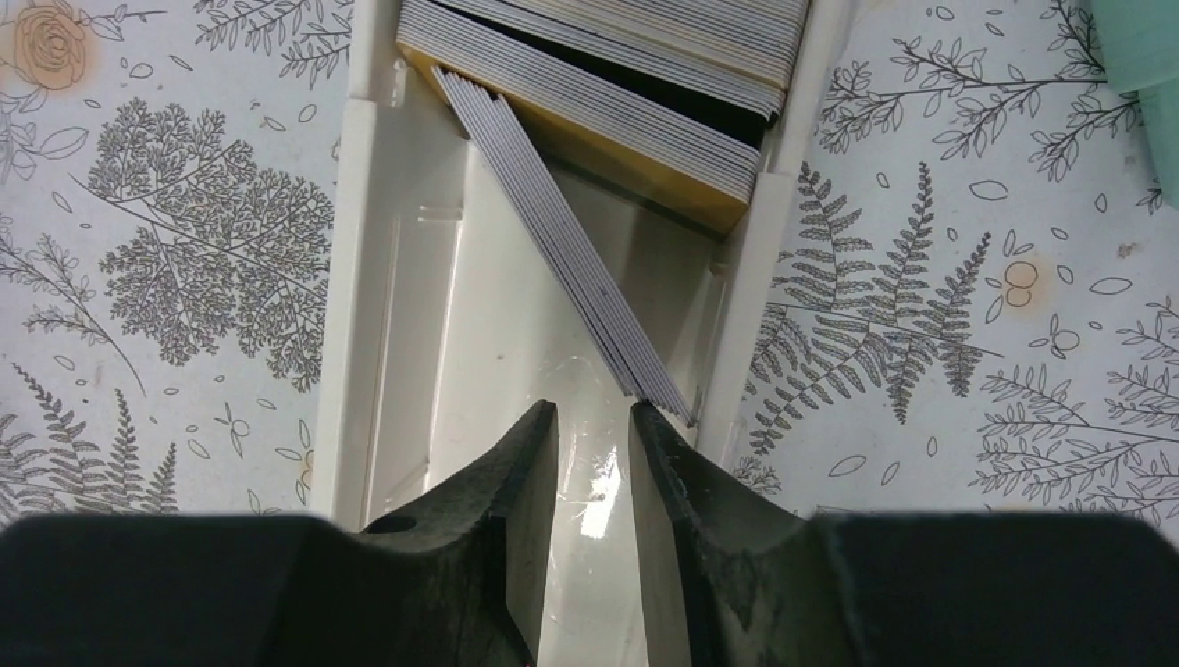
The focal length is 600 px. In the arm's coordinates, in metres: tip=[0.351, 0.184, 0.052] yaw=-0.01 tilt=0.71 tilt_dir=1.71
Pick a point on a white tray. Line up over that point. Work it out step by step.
White tray: at (456, 341)
Where the gripper would land: (612, 374)
Error right in the picture ≈ -0.051 m
Error up in the picture ≈ 0.010 m
Picture right, in the arm's axes = (cos(yaw), sin(yaw)) = (cos(-0.01), sin(-0.01)) = (1.000, -0.010)
Picture up, in the arm's axes = (-sin(yaw), cos(yaw)) = (0.010, 1.000)
Move = error right × picture right + error up × picture up = -0.051 × (1.000, -0.010) + 0.010 × (0.010, 1.000) = (-0.051, 0.011) m
New position = tip + move = (0.351, 0.184) + (-0.051, 0.011) = (0.300, 0.195) m
Distance to move = √((-0.051)² + 0.011²) = 0.052 m
Already lined up (within 0.02 m)? 0.052 ≥ 0.02, so no
